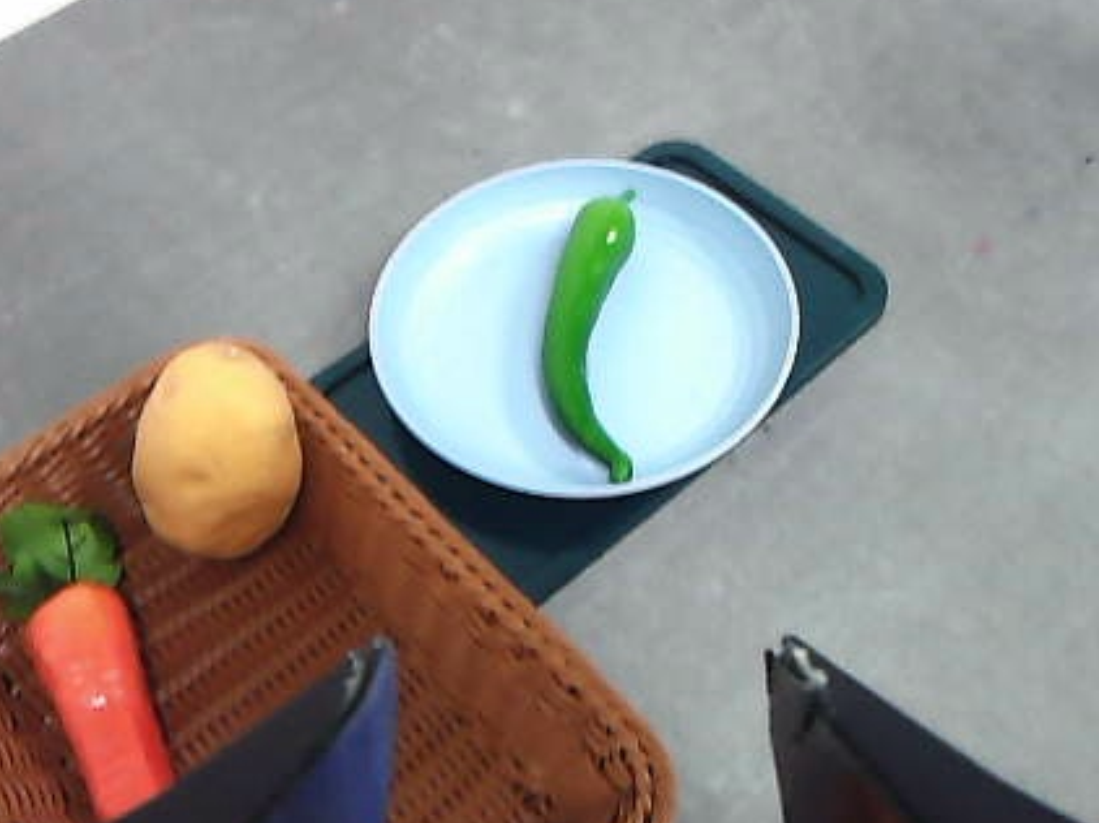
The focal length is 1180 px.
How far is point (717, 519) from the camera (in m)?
0.522
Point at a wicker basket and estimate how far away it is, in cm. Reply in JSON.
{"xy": [532, 793], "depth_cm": 44.7}
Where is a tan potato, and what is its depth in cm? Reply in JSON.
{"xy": [214, 464], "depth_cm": 45.2}
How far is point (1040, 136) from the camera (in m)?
0.643
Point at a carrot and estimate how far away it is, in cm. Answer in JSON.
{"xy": [58, 582], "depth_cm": 46.6}
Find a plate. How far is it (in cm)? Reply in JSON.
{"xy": [696, 334], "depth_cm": 57.5}
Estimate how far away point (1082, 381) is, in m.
0.553
